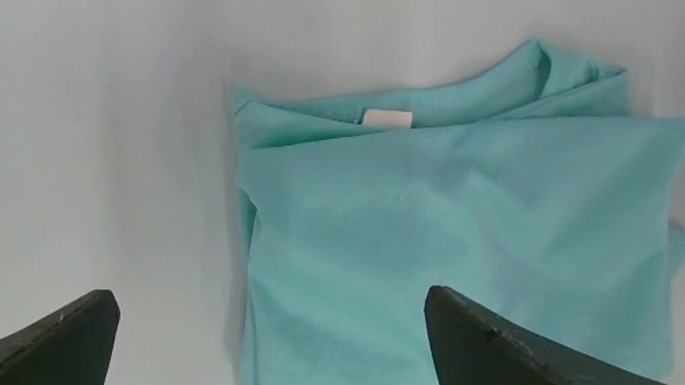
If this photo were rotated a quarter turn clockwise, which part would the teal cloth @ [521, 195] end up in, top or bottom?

bottom

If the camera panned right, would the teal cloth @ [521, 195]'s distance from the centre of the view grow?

no

